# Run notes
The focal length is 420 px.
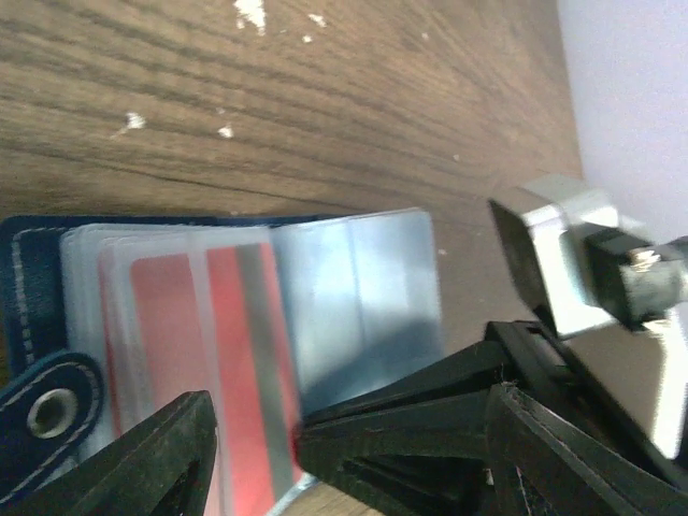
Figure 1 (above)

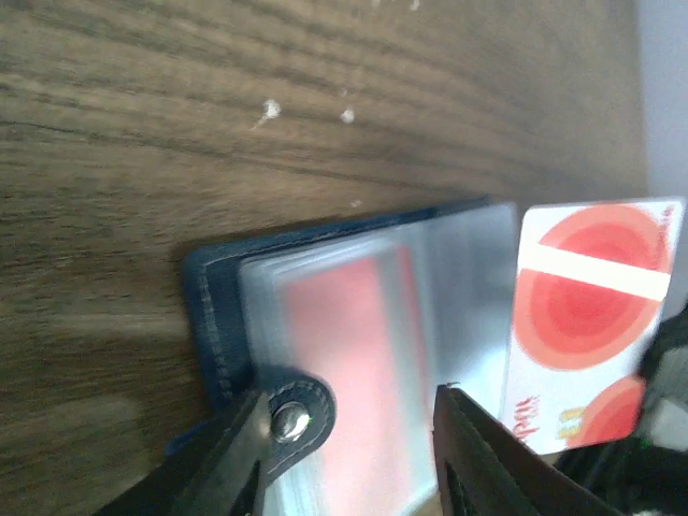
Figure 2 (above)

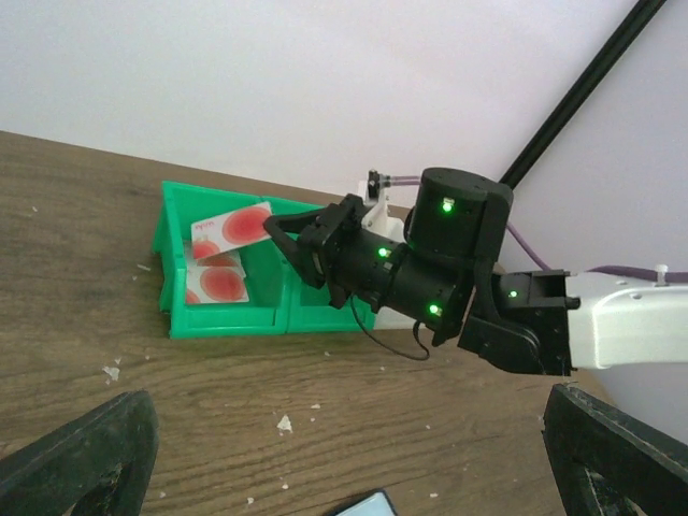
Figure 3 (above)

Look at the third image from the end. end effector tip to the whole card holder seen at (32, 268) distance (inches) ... 3.3
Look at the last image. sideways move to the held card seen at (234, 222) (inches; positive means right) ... -4.7
